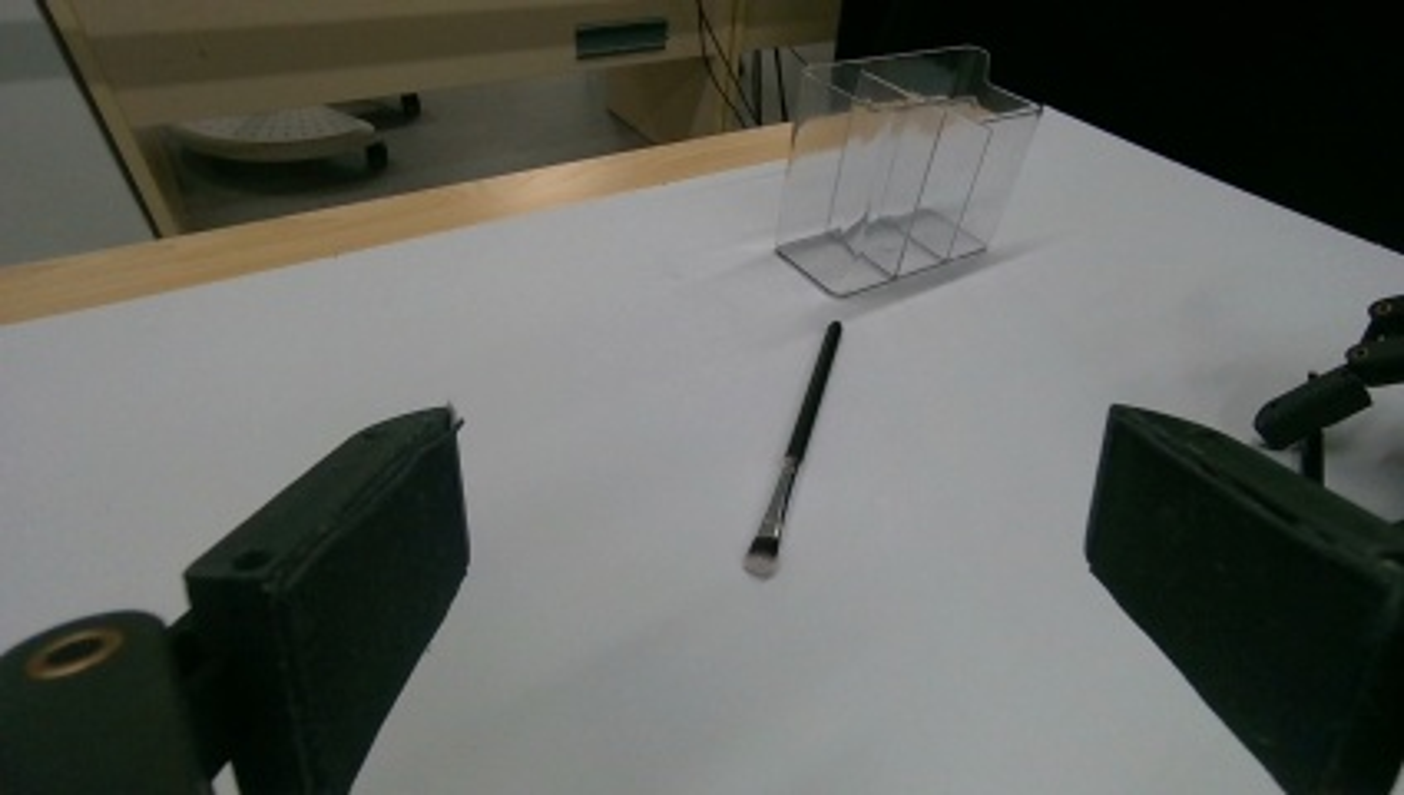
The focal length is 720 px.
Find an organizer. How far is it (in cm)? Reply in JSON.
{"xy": [915, 137], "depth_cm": 33.3}
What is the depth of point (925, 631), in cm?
23.6
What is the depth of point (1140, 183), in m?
0.533
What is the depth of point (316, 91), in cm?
125.4
